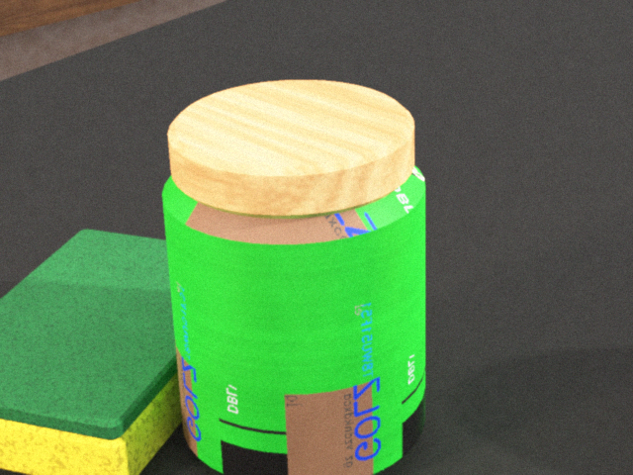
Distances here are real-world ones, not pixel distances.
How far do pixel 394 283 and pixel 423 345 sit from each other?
0.037 metres

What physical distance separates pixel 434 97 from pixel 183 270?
328 mm

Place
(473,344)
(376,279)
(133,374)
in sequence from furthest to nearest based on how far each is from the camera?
(473,344), (133,374), (376,279)

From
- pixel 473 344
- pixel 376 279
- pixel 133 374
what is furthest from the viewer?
pixel 473 344

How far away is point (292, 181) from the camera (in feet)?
1.201

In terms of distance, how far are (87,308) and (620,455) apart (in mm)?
174

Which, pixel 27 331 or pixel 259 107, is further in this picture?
pixel 27 331

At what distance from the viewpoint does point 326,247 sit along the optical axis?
1.221ft

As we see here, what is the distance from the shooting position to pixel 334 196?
37.0 centimetres

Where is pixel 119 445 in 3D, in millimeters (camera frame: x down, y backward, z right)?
(59, -407, -56)

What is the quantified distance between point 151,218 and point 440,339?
0.496 feet

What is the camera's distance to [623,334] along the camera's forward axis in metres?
0.487

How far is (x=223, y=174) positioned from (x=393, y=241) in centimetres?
5.0

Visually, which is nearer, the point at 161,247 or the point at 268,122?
the point at 268,122

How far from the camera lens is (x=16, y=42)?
11.385 feet

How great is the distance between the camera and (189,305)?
395 mm

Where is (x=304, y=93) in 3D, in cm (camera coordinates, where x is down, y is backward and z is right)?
(-4.2, -41.3, -0.4)

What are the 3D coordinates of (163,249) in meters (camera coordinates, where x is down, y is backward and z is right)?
(0.004, -0.501, -0.053)

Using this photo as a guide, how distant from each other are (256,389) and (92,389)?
56 mm

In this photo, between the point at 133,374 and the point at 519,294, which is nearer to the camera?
the point at 133,374

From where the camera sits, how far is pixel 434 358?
0.477m

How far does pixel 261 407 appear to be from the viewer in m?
0.394

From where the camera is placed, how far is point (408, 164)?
388mm
